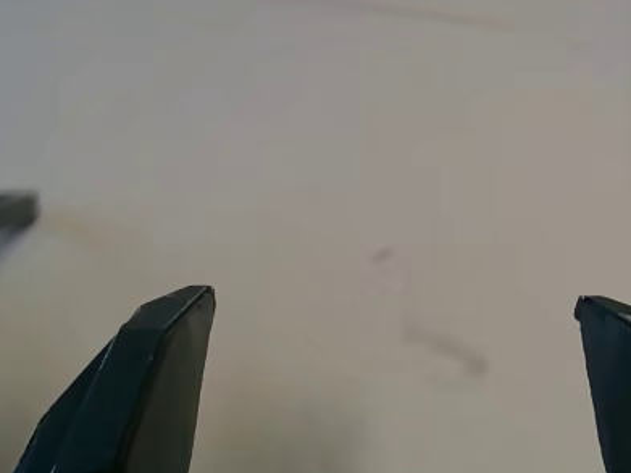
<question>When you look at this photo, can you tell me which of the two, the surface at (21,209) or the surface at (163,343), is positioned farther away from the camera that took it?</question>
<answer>The surface at (21,209).</answer>
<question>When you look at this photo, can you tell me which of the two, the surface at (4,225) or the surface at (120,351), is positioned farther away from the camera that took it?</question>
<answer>The surface at (4,225).</answer>
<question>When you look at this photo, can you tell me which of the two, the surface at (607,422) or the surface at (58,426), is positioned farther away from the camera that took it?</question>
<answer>The surface at (607,422).</answer>
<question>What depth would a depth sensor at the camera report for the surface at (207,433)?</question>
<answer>8.1 in.</answer>
